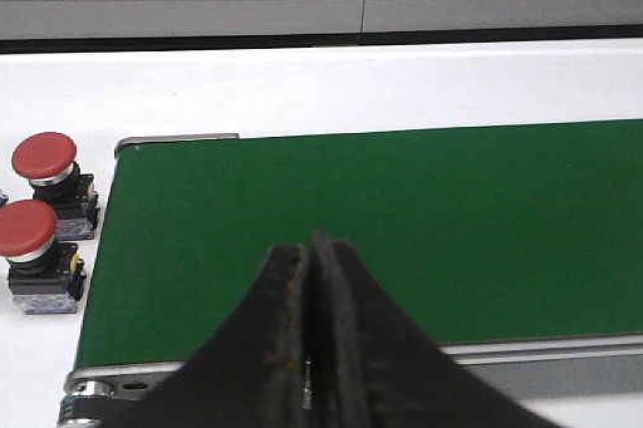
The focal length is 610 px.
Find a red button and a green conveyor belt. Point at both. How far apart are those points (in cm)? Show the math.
Red button: pixel (44, 156), depth ≈ 37.8 cm
Green conveyor belt: pixel (549, 231), depth ≈ 34.7 cm
Gap across the image ≈ 29.9 cm
Depth gap = 37.8 - 34.7 = 3.1 cm
Distance = sqrt(gap across the image^2 + depth gap^2) = sqrt(29.9^2 + 3.1^2) = 30.1 cm
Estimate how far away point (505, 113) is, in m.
0.514
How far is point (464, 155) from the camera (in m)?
0.388
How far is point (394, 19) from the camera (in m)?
0.569
